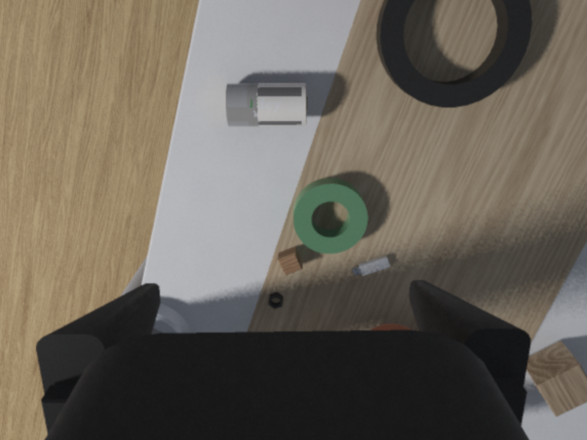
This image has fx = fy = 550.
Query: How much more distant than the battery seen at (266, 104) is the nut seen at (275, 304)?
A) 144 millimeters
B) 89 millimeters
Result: B)
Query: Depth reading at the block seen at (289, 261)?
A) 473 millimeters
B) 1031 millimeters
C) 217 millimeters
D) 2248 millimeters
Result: A)
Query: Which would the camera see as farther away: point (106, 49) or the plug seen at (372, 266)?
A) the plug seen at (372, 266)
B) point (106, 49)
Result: B)
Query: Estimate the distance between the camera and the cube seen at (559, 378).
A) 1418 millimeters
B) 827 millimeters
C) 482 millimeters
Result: C)
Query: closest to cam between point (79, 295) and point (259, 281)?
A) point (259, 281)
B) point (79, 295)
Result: A)
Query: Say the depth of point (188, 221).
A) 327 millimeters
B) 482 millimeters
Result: B)
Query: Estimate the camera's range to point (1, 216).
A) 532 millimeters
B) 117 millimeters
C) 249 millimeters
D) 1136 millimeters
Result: D)
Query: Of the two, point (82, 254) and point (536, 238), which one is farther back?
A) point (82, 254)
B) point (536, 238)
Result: A)
